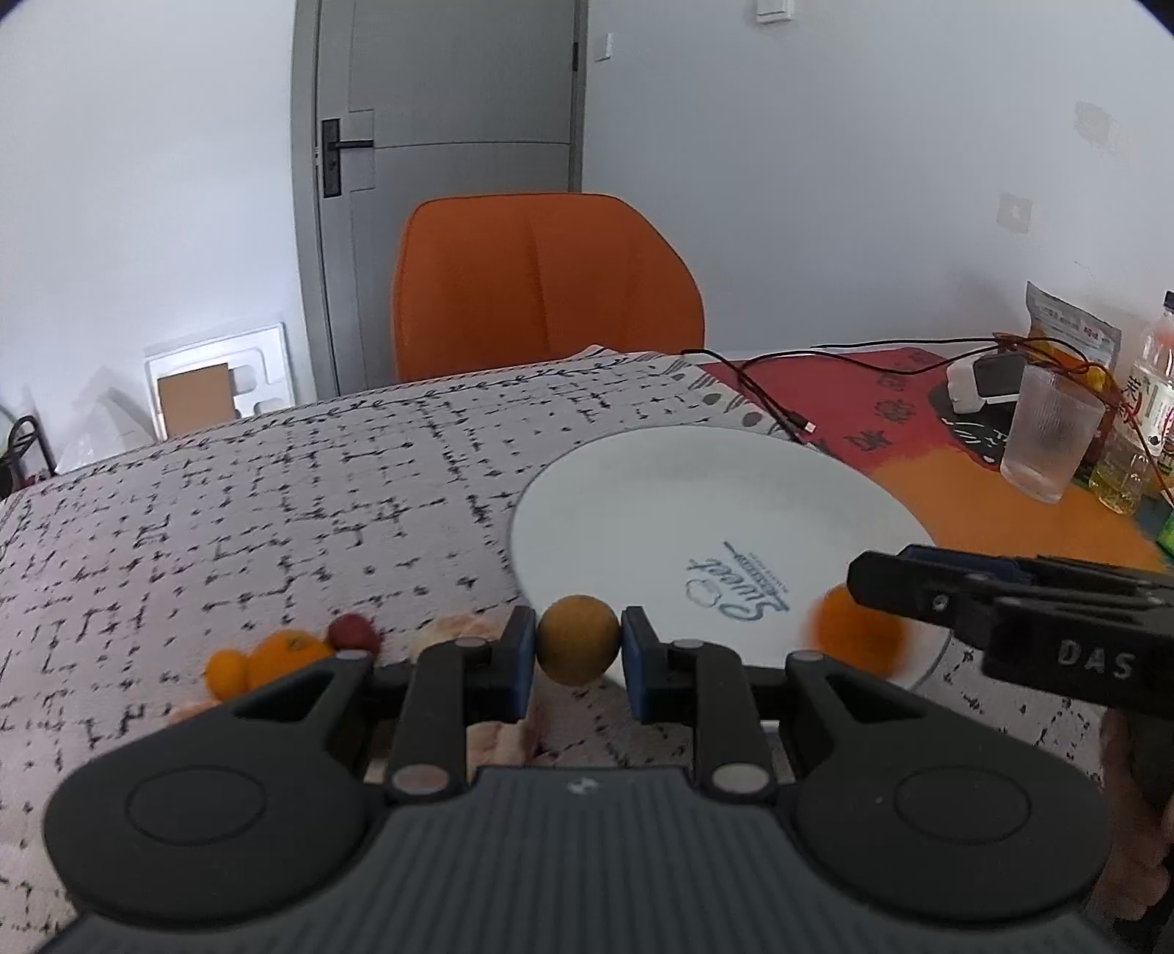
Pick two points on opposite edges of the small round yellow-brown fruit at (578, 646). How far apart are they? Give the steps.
Real size ≈ 2.4 cm
Opposite edges: (578, 594), (578, 686)
Size in pixels = 686 − 594 = 92 px
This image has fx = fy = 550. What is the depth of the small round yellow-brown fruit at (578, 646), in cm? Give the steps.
Depth = focal length × real size / size in pixels = 550 × 2.4 / 92 = 14.3 cm
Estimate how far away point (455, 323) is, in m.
0.646
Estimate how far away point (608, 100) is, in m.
1.302
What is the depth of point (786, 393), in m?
0.493
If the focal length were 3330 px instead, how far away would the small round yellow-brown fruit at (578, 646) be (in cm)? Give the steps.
Depth = focal length × real size / size in pixels = 3330 × 2.4 / 92 = 86.9 cm
